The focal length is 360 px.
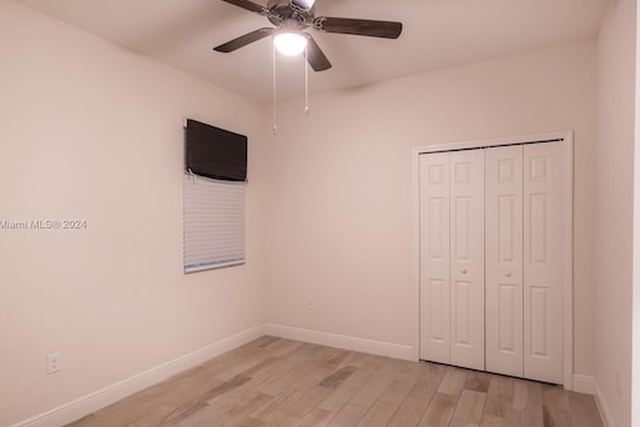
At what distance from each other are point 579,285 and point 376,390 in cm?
181

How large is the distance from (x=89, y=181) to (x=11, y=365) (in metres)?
1.27

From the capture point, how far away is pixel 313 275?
405 centimetres

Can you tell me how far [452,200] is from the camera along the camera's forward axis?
3.32 metres

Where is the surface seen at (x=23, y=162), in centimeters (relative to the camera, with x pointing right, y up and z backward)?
(-188, 32, -234)

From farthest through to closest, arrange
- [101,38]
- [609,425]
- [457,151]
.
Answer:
[457,151] → [101,38] → [609,425]

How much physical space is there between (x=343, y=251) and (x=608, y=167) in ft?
7.66

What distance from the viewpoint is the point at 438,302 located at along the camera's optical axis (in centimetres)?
337

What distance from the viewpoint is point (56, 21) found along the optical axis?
99.1 inches

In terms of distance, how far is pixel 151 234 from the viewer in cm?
310

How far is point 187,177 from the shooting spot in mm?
3430

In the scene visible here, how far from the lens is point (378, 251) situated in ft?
12.0

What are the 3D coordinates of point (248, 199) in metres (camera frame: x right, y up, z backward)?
(-0.81, 0.16, -4.17)

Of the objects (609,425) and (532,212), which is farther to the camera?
(532,212)

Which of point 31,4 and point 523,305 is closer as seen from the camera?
point 31,4

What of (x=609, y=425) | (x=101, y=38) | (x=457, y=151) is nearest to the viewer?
(x=609, y=425)

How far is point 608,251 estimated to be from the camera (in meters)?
2.31

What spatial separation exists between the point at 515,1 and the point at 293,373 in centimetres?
327

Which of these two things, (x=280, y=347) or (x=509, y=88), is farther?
(x=280, y=347)

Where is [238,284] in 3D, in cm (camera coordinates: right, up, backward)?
(-89, -78, -399)

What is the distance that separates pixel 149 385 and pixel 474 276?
295 cm

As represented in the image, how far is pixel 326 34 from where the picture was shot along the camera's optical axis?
2.74 m

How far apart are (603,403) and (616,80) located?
83.0 inches
